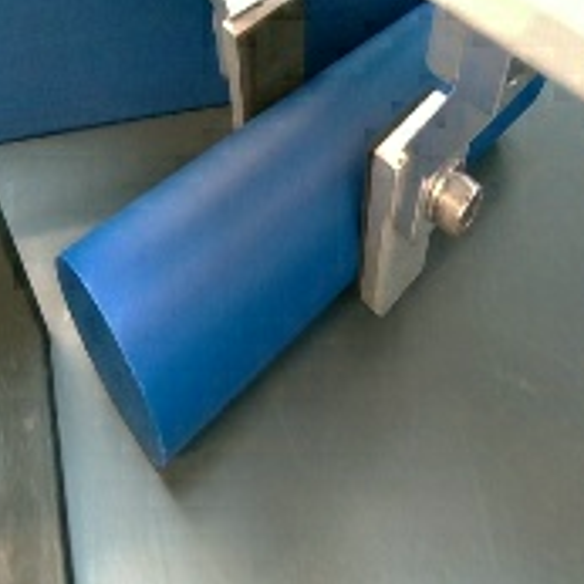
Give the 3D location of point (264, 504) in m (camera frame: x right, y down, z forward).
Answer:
(-0.006, 0.037, 0.121)

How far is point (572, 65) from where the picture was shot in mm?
59

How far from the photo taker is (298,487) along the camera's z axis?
124mm

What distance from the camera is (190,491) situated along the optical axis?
0.122 meters

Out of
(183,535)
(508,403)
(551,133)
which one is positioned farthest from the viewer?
(551,133)

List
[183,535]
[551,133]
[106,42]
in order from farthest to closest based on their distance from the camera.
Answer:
[551,133], [106,42], [183,535]

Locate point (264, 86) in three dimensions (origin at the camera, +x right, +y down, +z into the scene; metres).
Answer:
(-0.007, -0.039, 0.135)

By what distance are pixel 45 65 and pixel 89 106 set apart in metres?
0.016

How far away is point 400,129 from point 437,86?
34mm

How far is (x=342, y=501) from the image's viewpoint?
0.123m

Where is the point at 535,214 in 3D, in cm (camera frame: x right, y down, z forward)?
(8.0, -1.9, 17.2)

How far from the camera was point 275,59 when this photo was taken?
13.3cm

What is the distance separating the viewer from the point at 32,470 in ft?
0.376

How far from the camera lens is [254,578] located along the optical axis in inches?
4.47

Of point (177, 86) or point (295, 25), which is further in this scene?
point (177, 86)

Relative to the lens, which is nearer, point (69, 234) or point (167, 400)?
point (167, 400)

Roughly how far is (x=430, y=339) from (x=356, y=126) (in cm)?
5.1

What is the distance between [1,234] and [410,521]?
10.3cm

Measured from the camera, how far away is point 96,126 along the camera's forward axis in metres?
0.178

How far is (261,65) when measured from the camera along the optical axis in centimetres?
13.1

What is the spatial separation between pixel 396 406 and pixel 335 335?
0.022m

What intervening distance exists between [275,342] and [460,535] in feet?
0.181

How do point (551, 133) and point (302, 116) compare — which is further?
point (551, 133)
